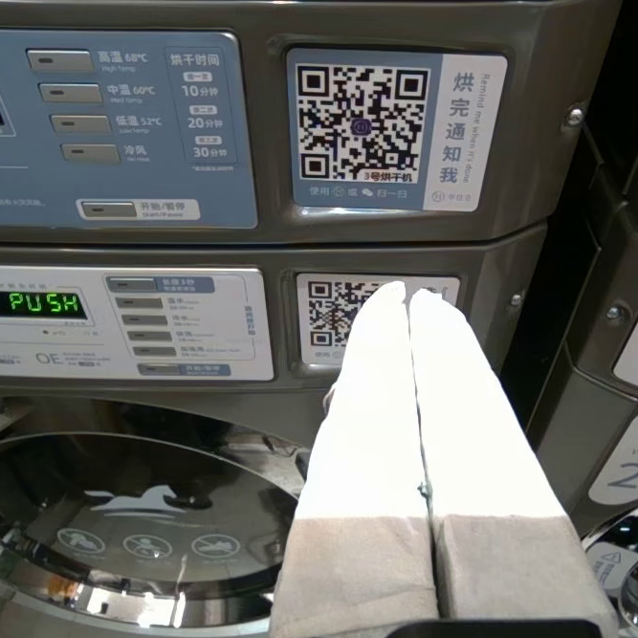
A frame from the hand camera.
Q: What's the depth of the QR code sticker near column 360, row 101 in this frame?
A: 11.5 in.
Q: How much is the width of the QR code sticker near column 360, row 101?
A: 2.4 in.
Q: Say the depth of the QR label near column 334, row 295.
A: 15.4 in.
